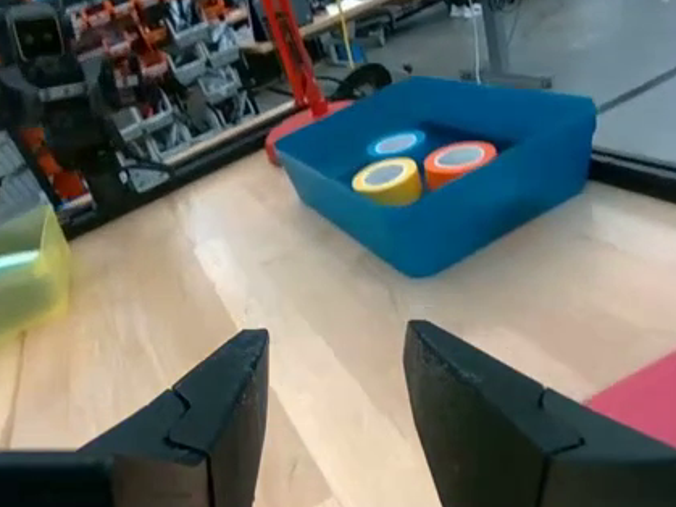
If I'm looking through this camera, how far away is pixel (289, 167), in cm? 52.4cm
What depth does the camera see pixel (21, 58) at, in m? 0.497m
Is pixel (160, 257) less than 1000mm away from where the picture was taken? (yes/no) yes
